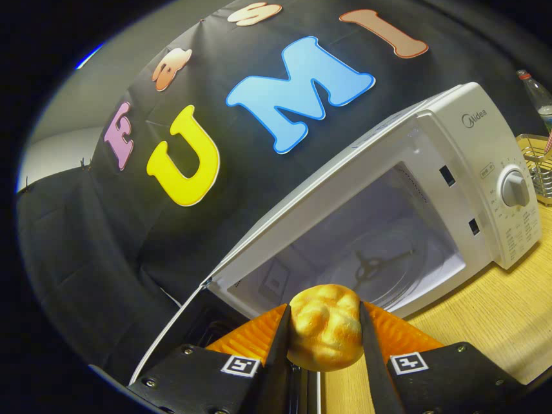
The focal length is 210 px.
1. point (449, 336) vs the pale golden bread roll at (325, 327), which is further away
Point (449, 336)
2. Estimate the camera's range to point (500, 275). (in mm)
130mm
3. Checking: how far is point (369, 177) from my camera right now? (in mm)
158mm
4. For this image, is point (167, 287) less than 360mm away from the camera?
Nope
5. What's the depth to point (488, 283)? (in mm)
139mm
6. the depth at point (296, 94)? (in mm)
493mm
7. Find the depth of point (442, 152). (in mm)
131mm
